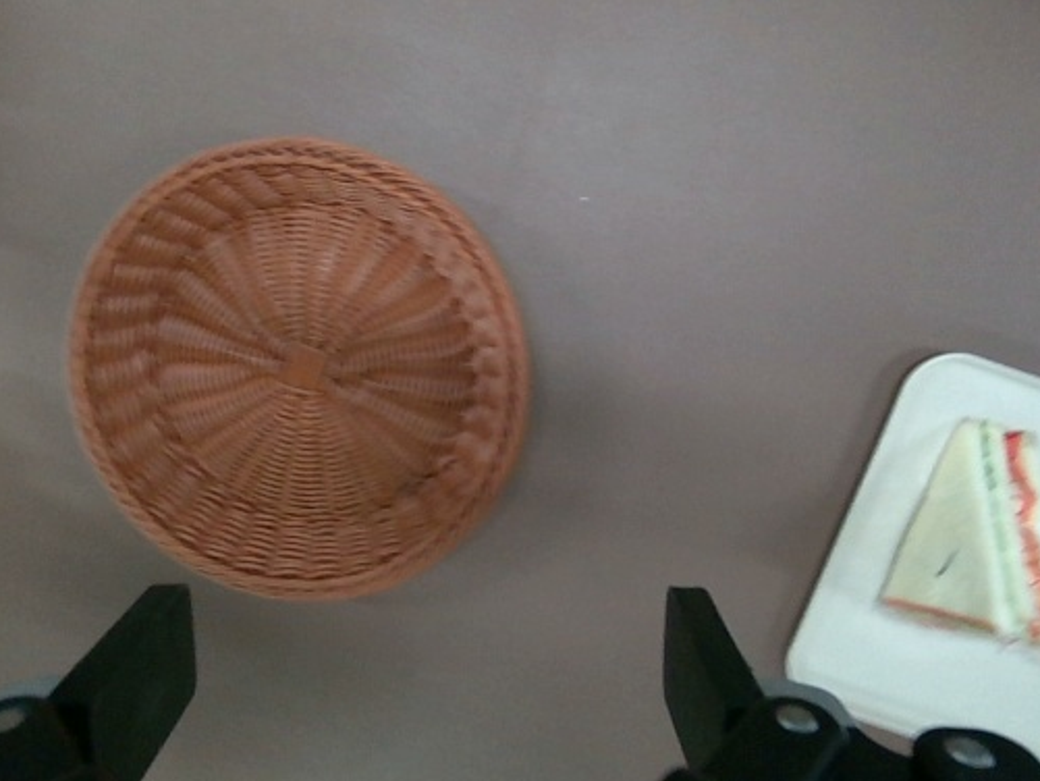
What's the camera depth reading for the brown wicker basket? The camera is 0.540 meters from the brown wicker basket.
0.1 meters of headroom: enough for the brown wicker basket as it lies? Yes
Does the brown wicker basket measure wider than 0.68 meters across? No
